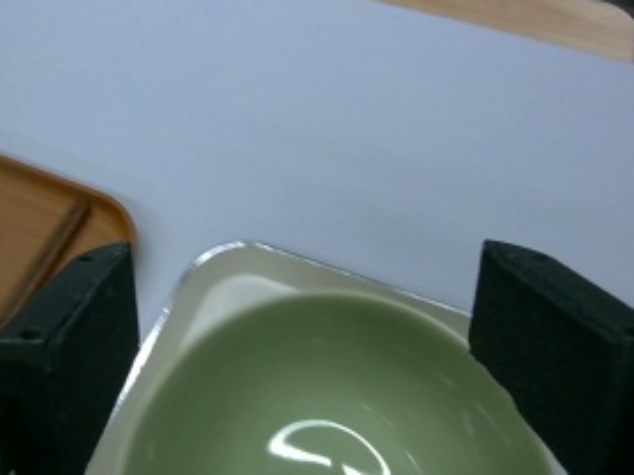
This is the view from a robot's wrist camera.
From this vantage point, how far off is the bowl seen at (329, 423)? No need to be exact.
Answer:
About 199 mm from the camera.
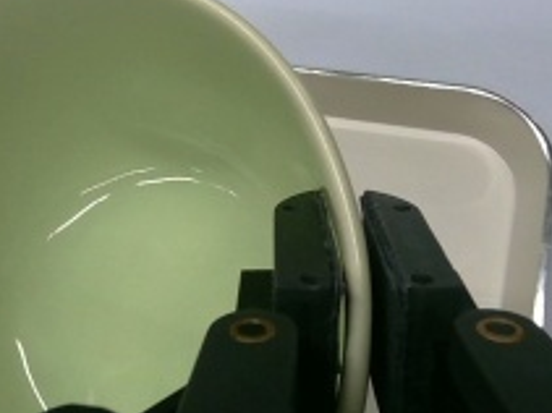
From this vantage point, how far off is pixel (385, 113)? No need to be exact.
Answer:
About 192 mm from the camera.
